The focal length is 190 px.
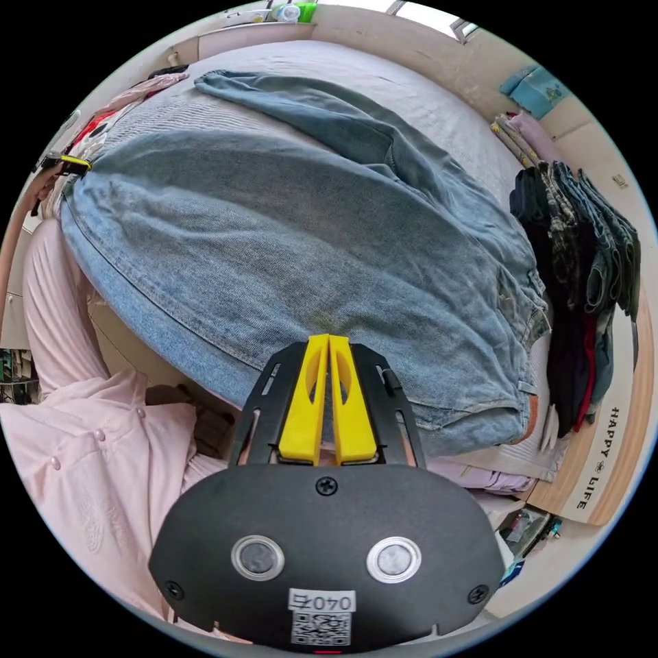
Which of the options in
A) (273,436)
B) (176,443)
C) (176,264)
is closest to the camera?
(273,436)

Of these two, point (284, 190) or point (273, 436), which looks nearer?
point (273, 436)

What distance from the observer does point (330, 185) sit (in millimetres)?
160

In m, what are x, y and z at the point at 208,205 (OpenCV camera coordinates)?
(-0.129, -0.141, 0.156)

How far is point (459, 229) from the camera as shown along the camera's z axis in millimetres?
190

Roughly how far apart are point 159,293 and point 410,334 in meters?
0.264

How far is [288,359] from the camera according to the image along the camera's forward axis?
0.096m

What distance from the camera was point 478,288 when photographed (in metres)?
0.208

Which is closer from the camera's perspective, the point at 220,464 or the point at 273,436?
the point at 273,436

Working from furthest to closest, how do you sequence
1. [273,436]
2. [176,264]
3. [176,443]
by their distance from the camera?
[176,443]
[176,264]
[273,436]

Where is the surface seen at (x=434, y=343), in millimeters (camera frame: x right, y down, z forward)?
(118, 7, 194)

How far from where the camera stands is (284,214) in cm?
17.0

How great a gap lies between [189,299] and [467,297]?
31.5cm

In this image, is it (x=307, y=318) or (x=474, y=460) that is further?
(x=474, y=460)

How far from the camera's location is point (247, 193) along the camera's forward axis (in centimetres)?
16.0

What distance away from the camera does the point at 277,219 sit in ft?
0.556

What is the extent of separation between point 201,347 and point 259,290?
7.6 cm

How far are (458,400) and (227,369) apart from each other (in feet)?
0.833

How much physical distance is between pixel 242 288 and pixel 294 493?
16.7 cm

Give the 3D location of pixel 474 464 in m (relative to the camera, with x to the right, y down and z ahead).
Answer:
(0.279, 0.240, 0.252)

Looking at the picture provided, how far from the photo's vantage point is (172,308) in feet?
0.494

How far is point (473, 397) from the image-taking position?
0.639ft

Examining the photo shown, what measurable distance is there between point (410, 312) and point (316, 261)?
110 mm
